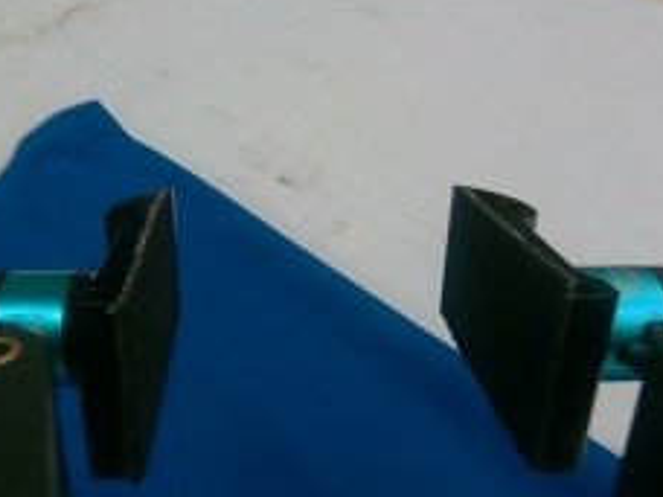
What is the depth value of the stained white mat at (362, 39)? 0.312 metres.
Who's closer to the camera, point (129, 251) or point (426, 356)? Point (129, 251).
Find the depth of the blue cloth at (318, 431). 0.181 metres.
How far off is point (111, 344) from whoever took this picture? 0.075 metres.
Which of these two is further from the camera: point (10, 140), point (71, 39)? Point (71, 39).
What's the spatial distance between the blue cloth at (318, 431) and the stained white mat at (362, 39)? 0.204 metres.
